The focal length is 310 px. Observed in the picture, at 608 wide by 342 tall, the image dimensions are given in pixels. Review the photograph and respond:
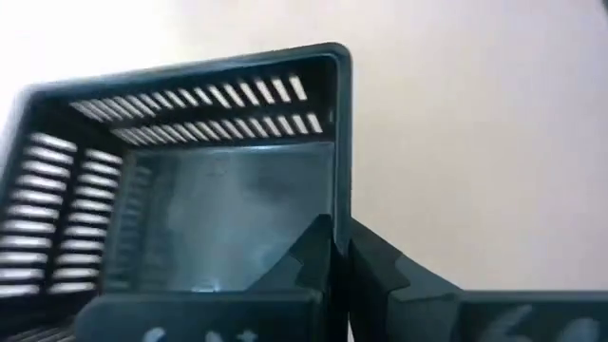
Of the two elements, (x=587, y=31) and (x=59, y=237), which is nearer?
(x=59, y=237)

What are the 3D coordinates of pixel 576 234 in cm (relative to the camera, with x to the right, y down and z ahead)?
(19.2, 4.3, 21.6)

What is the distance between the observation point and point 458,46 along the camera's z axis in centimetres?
25.3

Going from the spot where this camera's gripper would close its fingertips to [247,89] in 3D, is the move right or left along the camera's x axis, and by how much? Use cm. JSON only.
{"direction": "left", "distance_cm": 3.6}

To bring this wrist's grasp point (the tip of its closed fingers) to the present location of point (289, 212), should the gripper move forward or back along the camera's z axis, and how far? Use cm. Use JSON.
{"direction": "forward", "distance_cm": 5.6}

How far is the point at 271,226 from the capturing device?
16.6cm

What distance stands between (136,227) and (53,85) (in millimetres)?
85

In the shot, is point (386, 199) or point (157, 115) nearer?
point (157, 115)

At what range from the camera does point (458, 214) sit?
0.216 metres

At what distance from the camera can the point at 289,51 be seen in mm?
117

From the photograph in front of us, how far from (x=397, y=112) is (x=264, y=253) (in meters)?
0.146

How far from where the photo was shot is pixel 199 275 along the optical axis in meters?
0.168

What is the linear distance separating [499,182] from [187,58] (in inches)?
9.95

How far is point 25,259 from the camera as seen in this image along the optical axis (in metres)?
0.141

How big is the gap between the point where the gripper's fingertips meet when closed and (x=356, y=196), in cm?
10.9

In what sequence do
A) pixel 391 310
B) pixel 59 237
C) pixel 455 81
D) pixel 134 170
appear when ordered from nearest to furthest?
pixel 391 310
pixel 59 237
pixel 134 170
pixel 455 81

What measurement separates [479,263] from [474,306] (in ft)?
0.671

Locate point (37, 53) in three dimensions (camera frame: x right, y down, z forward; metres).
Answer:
(-0.207, -0.093, 0.234)

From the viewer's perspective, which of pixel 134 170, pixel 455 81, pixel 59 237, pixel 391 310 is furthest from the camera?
pixel 455 81

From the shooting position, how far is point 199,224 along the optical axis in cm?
17.6

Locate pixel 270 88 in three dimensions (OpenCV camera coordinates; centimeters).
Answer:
(-1.6, -3.7, 13.3)

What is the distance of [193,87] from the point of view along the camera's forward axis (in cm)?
13.5

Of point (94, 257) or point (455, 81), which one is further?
point (455, 81)

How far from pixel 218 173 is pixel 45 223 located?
86 millimetres

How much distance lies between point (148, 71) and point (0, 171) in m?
0.077

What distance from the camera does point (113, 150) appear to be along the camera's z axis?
0.185 m

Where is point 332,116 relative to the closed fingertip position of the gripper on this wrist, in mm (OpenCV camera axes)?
(2, -47, 39)
